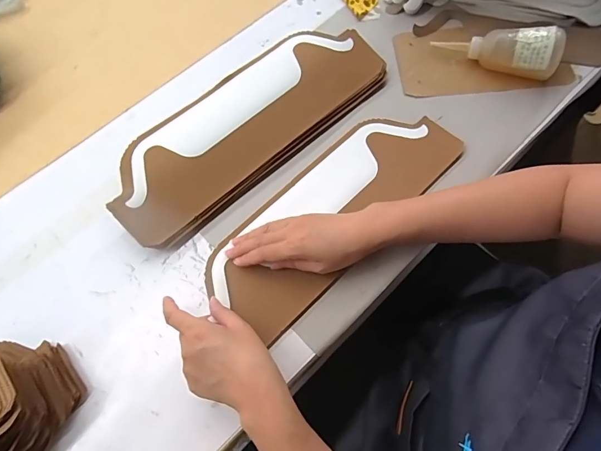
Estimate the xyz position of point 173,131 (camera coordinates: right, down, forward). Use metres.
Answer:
(-0.168, -0.125, 0.499)

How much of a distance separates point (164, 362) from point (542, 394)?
0.372m

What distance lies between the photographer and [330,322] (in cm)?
43.3

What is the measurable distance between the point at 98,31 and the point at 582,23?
0.773 metres

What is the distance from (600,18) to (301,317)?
632 mm

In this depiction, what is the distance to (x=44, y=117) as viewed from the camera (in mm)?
564

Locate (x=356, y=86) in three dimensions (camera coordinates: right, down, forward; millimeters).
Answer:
(83, -202, 536)

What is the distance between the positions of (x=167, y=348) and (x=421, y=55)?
54.0 cm

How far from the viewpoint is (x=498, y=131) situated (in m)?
0.508

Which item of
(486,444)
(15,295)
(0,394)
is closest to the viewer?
(486,444)

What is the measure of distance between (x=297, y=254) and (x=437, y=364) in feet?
0.748

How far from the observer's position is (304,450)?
0.324 m

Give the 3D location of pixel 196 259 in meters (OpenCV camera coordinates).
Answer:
(-0.132, 0.043, 0.476)

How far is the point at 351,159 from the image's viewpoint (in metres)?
0.500

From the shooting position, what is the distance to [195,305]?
1.490ft

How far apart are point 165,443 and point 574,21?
80.4 cm

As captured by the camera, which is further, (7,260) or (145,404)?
(7,260)

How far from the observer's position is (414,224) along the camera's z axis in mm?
409

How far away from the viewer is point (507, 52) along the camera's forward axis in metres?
0.515

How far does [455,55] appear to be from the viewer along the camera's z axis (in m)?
0.552

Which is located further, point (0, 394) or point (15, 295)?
point (15, 295)

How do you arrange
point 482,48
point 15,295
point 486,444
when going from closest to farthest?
point 486,444, point 15,295, point 482,48
